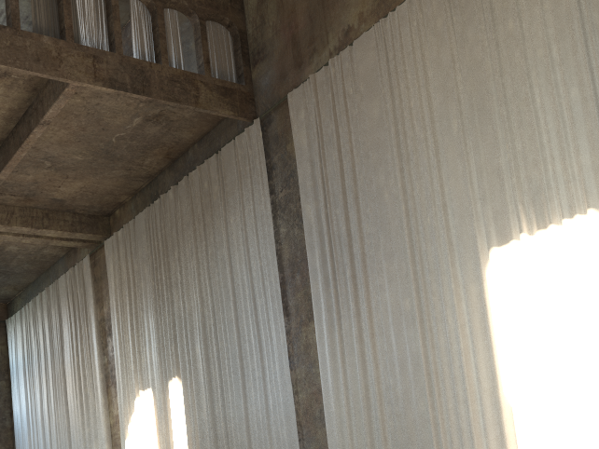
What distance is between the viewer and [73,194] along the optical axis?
2080cm

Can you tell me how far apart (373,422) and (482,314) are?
2.88m

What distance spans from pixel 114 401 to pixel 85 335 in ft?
7.59

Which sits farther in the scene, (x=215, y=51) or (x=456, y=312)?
(x=215, y=51)

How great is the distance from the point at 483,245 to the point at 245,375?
21.4ft

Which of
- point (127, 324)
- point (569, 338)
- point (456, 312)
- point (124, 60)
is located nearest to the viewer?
point (569, 338)

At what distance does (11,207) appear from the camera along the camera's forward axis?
21.1 meters

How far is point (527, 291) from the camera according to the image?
10.6 meters

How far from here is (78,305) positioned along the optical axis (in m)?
23.5

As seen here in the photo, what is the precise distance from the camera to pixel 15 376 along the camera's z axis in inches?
1090

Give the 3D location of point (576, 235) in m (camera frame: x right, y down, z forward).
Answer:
(3.41, 0.12, 10.07)

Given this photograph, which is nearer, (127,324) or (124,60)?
(124,60)

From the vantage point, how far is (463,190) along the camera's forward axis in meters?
11.7

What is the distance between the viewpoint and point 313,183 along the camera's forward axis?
1472cm

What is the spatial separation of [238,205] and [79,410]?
9.51m

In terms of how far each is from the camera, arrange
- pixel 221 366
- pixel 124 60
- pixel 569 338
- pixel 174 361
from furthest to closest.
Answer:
1. pixel 174 361
2. pixel 221 366
3. pixel 124 60
4. pixel 569 338

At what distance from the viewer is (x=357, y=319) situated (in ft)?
43.7

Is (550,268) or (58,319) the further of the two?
(58,319)

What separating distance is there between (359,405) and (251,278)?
4.03 meters

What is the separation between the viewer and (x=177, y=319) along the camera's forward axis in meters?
18.5

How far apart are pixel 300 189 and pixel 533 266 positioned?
5.52 meters

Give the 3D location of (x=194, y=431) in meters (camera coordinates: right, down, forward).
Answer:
(-2.29, 4.45, 17.42)

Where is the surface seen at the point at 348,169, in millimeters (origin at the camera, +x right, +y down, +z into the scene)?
(817, -892, 13900)
